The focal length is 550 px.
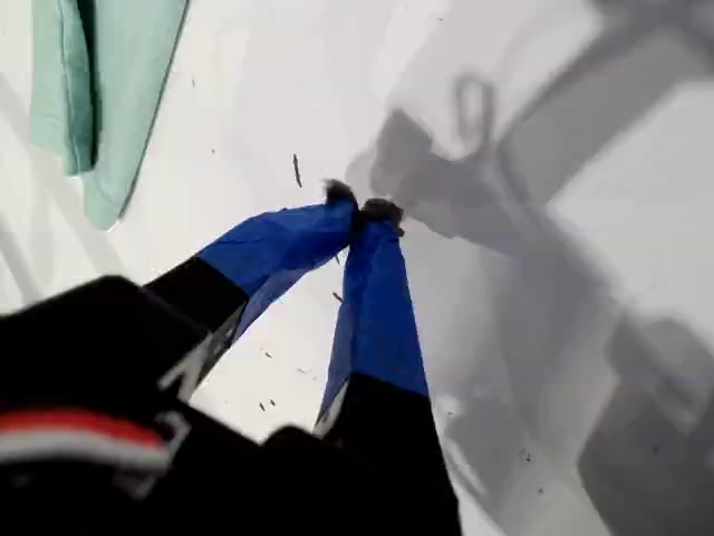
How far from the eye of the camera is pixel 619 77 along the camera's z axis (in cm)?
11.7

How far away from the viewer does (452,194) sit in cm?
15.3

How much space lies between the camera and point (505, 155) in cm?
13.9

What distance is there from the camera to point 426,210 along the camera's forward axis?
16.1 cm

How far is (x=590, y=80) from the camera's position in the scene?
0.397 ft

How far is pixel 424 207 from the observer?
161 millimetres
